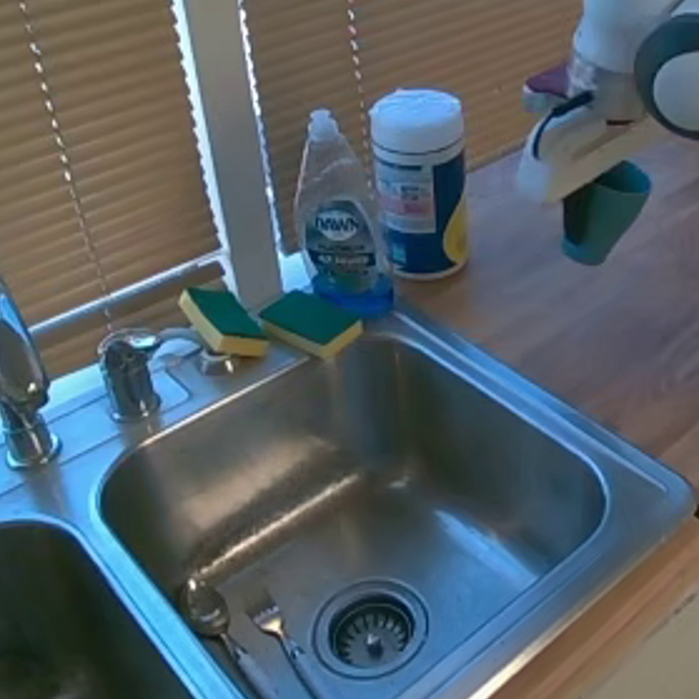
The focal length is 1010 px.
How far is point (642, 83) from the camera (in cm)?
75.7
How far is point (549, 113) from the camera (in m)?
0.846
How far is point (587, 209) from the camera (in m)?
0.983
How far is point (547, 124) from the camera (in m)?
0.851
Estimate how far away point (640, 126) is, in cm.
95.7
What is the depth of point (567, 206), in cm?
98.3
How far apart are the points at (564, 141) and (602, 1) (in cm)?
12.1
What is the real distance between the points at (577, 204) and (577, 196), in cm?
1.0
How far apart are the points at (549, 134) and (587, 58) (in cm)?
7.1
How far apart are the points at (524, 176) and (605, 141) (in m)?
0.089
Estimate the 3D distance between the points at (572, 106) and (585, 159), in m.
0.061
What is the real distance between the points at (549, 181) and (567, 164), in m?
0.024
